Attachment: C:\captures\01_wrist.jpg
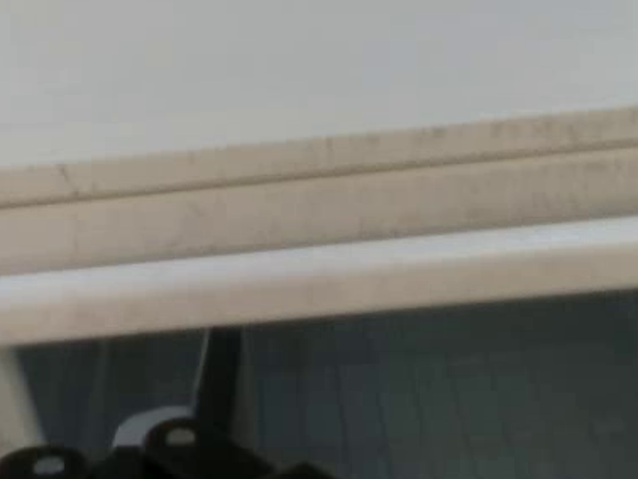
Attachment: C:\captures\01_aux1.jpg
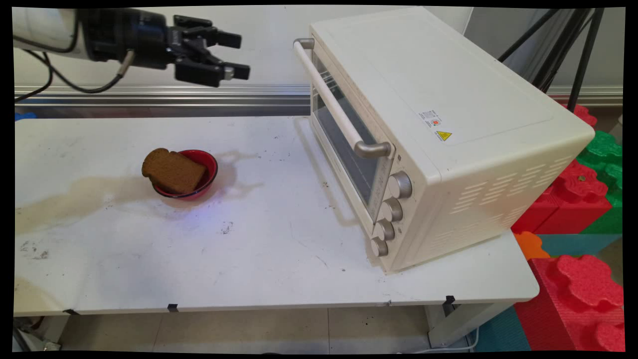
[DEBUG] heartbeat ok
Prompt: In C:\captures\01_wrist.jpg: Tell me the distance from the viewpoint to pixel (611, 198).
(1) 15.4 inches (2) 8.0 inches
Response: 1

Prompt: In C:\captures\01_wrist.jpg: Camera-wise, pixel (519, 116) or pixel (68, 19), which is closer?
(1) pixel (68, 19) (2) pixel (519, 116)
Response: 2

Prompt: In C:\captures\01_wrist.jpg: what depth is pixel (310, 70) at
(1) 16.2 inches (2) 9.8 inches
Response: 1

